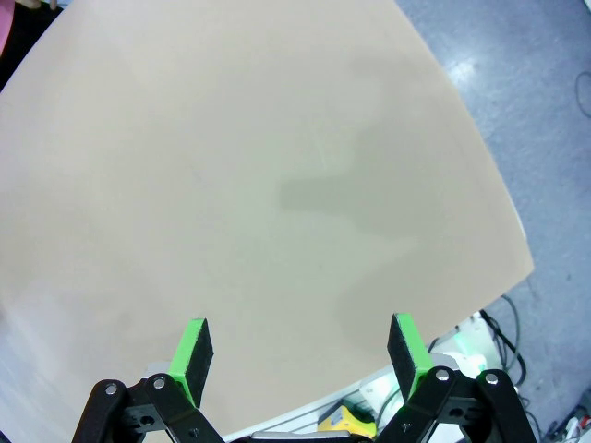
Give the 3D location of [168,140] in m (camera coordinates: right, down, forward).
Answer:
(-0.130, -0.090, 0.317)

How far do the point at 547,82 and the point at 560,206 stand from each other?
0.544 m

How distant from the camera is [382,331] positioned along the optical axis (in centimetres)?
35.7

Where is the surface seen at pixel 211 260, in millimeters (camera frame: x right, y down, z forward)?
(-90, 34, 347)

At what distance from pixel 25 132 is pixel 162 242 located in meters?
0.251

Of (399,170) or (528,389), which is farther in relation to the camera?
(528,389)

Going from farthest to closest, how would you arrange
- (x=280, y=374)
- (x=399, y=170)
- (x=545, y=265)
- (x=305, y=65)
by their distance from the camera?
(x=545, y=265)
(x=280, y=374)
(x=399, y=170)
(x=305, y=65)

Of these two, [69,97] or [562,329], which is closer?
[69,97]

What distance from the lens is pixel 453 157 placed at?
306mm

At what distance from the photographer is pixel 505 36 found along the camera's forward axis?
1.016m

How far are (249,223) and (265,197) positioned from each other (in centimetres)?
3.1

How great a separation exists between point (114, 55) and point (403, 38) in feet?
0.995

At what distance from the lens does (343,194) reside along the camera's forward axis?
1.056 ft

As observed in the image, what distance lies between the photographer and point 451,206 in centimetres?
31.9

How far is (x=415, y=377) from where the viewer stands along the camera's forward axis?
0.095 meters

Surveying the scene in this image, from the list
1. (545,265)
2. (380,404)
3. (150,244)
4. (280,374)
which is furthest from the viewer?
(545,265)

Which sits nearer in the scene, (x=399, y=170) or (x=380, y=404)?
(x=399, y=170)

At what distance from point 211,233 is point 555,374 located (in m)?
2.053

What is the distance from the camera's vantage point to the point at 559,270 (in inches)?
48.12

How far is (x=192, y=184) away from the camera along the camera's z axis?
32.7 centimetres

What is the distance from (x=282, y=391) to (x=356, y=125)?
12.68 inches

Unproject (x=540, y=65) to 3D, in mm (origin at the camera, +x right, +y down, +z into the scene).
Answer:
(1038, -690, 1024)

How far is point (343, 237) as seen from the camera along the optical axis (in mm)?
333
